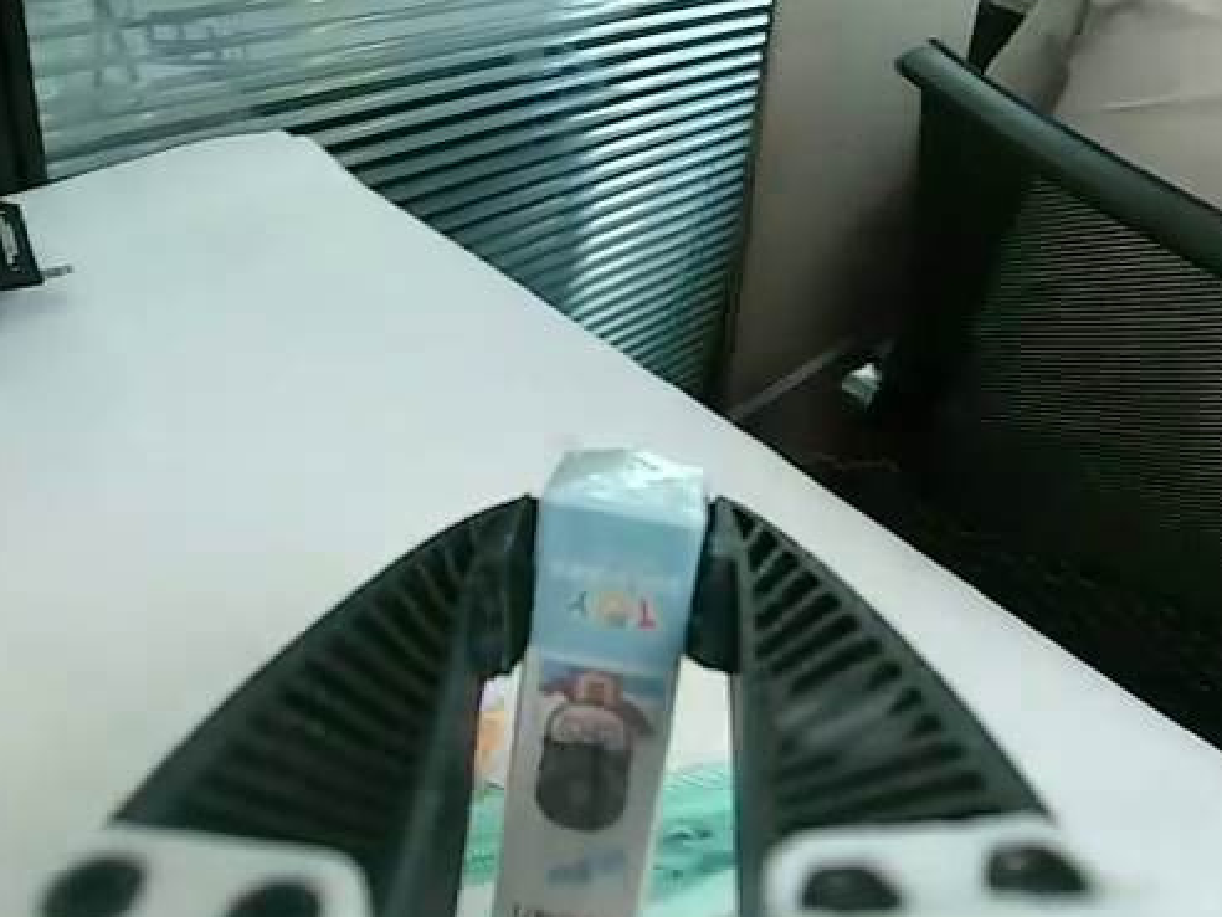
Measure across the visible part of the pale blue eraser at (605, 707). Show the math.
Physical span ≈ 1.9 cm
Edges: (517, 694), (672, 718)
Span in pixels = √((672 − 517)² + (718 − 694)²) = 157 px
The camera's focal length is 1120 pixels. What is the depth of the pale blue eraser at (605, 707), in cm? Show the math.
Distance from the camera = focal length × physical span / span in pixels = 1120 × 1.9 / 157 = 13.6 cm
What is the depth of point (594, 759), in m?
0.138
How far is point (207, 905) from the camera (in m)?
0.071
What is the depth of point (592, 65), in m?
1.065
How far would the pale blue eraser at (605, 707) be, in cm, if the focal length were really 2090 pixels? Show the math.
Distance from the camera = focal length × physical span / span in pixels = 2090 × 1.9 / 157 = 25.3 cm
